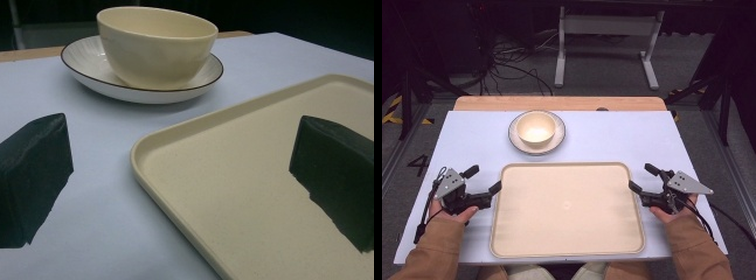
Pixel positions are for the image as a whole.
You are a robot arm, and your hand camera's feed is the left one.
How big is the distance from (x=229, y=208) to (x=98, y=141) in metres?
0.111

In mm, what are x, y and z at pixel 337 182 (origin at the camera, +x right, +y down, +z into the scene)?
(44, 13, 78)

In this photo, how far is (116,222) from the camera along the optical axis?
0.142 m

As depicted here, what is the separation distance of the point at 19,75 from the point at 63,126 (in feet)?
0.822

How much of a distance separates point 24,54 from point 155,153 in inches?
12.72

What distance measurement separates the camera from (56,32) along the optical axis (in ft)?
4.703

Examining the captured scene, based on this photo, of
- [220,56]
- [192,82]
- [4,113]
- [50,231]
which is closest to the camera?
[50,231]

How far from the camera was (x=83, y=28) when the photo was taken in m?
1.507

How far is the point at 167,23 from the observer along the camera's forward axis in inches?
11.89

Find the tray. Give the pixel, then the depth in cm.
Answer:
(208,169), 19.1 cm

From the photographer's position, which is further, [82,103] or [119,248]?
[82,103]

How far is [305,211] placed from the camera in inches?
6.85

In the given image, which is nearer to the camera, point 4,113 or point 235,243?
point 235,243

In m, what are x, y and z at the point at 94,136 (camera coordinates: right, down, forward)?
(-0.076, -0.003, 0.202)

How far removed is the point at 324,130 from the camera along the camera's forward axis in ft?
0.278

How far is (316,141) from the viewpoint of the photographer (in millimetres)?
86

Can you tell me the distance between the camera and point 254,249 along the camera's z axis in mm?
143

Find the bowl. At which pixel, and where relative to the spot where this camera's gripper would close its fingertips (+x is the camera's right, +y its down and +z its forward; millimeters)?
(158, 45), offset (-19, -75, 103)

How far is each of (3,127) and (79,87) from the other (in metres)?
0.094
